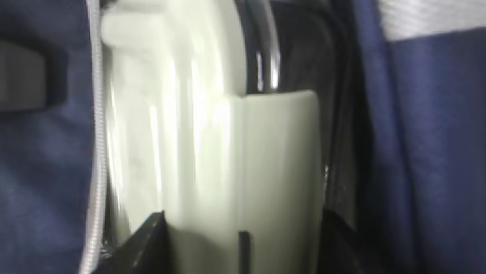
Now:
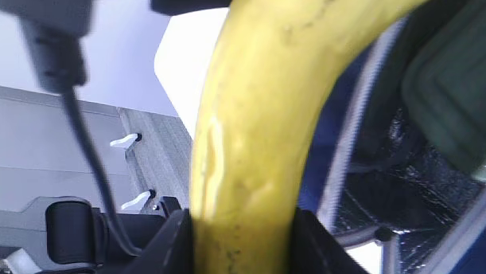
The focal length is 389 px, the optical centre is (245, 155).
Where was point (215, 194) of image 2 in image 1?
moved
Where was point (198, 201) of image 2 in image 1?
moved
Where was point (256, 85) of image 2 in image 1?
out of view
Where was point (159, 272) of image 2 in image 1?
on the gripper
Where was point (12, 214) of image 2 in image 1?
out of view
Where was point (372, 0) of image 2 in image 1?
out of view
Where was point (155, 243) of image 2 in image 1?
on the gripper
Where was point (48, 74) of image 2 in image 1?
out of view
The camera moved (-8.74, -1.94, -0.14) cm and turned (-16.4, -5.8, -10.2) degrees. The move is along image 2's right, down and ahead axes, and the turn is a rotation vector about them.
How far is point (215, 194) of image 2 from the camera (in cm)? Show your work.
In image 1: it moved, so can't triangulate
Depth ≈ 10.0 cm
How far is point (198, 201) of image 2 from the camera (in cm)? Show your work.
In image 1: it moved, so can't triangulate
Depth ≈ 10.5 cm
